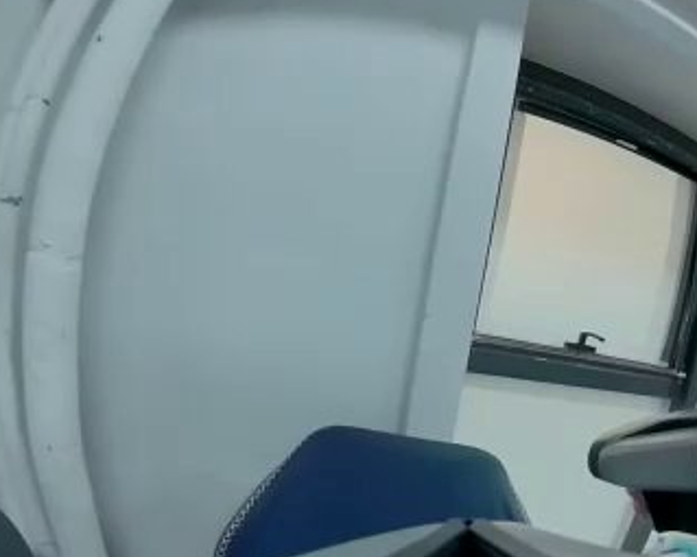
Question: From the camera, how far is the blue chair at (355, 481)? Tell me briefly.
Answer: Roughly 394 mm from the viewpoint.

Question: Give the depth of point (582, 472) relative to the camera. Tell me briefly.
Answer: Roughly 786 mm.

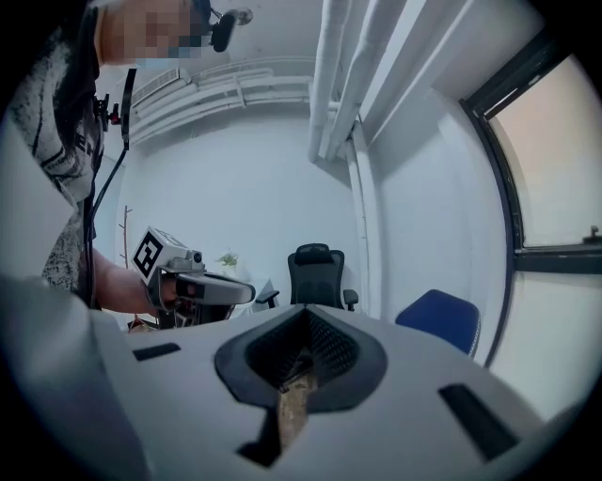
Question: From the camera, how far is point (383, 299)? Tell me briefly.
Answer: Roughly 1128 mm from the viewpoint.

Question: Give the depth of point (278, 127) relative to the camera. Tell me briefly.
Answer: Roughly 1462 mm.

